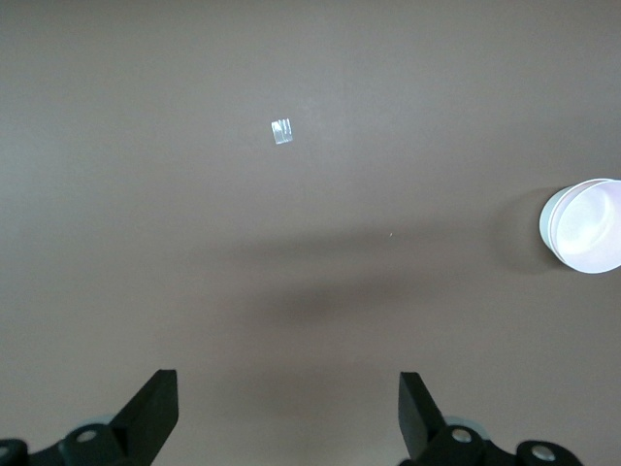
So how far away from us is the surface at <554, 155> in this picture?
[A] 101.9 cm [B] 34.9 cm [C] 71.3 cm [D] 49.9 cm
D
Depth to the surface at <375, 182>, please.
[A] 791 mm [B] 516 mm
B
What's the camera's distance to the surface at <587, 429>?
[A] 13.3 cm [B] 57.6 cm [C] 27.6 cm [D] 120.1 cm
B
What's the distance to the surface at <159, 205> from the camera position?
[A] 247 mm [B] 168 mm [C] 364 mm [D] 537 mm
D
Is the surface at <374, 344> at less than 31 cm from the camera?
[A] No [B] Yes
A
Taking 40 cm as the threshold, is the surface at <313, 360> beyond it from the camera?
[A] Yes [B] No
A
